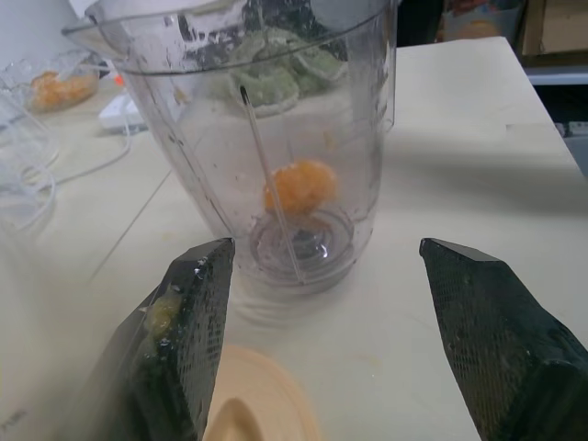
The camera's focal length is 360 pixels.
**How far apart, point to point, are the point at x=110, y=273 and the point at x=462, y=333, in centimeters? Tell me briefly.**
That's roughly 28.6 cm.

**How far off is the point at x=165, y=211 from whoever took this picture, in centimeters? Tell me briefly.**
34.4 cm, roughly.

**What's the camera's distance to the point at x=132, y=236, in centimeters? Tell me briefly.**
Depth: 32.5 cm.

